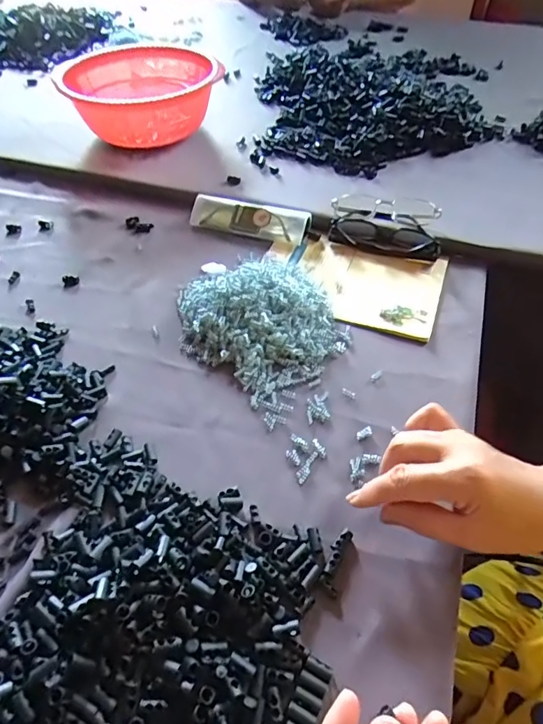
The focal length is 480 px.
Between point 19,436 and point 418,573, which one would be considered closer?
point 418,573

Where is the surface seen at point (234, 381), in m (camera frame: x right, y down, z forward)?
(-0.035, 0.019, 0.467)

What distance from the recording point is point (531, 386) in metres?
0.751

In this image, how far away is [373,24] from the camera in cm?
115.3

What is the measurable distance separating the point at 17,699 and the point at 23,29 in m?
1.246

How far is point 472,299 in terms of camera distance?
54.6 centimetres

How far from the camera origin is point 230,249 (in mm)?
605

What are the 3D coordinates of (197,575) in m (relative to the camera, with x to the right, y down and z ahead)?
(-0.051, 0.148, 0.335)

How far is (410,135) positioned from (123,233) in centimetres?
44.3

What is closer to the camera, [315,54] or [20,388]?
[20,388]

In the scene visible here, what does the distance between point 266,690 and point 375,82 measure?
2.878 ft

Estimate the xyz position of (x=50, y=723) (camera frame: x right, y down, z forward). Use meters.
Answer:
(-0.131, 0.215, 0.287)

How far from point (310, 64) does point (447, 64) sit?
11.67 inches

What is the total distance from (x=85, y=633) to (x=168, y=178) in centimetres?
59.2

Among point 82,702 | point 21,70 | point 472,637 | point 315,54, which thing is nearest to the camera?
point 82,702

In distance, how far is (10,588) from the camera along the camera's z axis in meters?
0.342

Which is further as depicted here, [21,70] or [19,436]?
[21,70]

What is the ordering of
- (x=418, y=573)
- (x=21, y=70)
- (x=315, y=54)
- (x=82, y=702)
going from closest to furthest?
(x=82, y=702) → (x=418, y=573) → (x=315, y=54) → (x=21, y=70)

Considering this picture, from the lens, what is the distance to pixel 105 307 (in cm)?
55.0

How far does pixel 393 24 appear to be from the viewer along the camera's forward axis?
1.178 m

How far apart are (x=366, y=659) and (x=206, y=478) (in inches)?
6.79

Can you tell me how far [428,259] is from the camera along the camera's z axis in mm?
578

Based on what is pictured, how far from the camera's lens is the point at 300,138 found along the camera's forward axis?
74.7 cm
